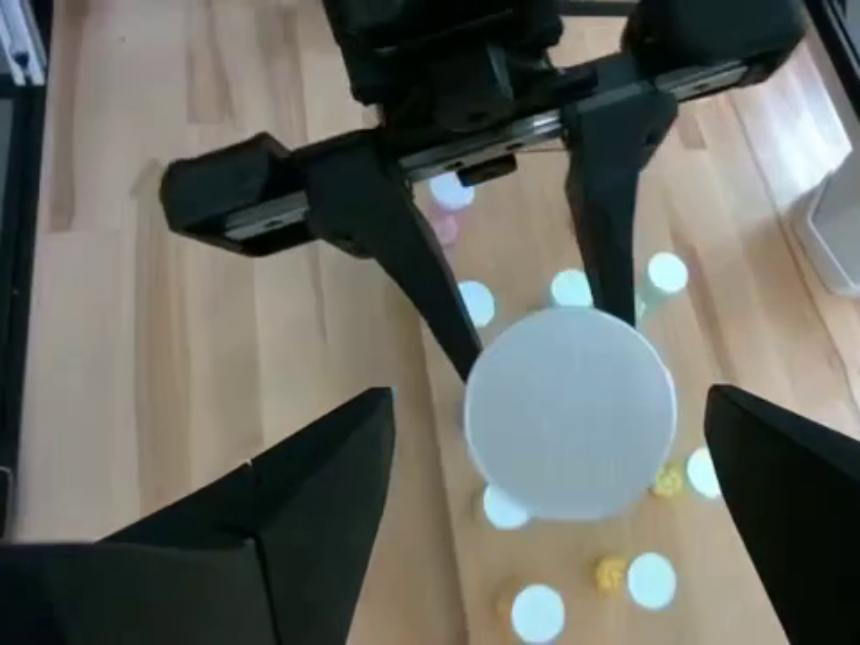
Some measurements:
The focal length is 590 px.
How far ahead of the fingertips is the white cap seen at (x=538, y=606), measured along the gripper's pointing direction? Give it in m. 0.116 meters
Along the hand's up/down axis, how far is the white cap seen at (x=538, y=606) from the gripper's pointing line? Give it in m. down by 0.171 meters
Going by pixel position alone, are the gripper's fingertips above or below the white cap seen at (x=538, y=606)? above
